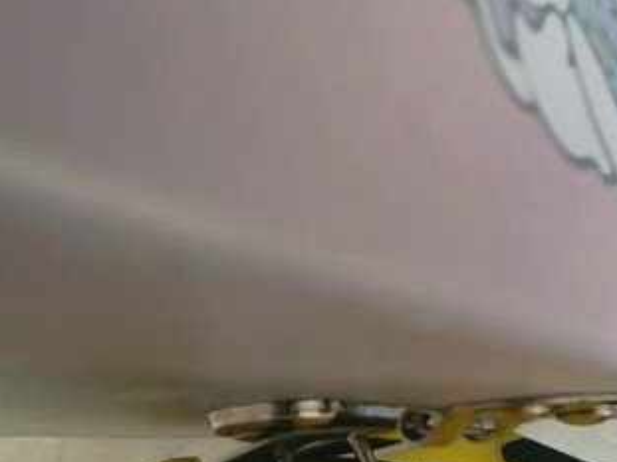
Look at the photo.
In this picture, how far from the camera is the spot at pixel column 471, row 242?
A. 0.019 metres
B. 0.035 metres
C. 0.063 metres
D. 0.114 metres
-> C
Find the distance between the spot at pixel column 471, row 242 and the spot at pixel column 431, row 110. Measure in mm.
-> 11 millimetres.
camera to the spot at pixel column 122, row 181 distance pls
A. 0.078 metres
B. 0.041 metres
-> B
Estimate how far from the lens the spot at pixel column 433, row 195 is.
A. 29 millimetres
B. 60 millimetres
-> B
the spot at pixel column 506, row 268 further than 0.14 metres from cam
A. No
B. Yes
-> A
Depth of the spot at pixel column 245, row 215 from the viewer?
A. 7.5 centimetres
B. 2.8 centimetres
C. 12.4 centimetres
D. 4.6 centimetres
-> D
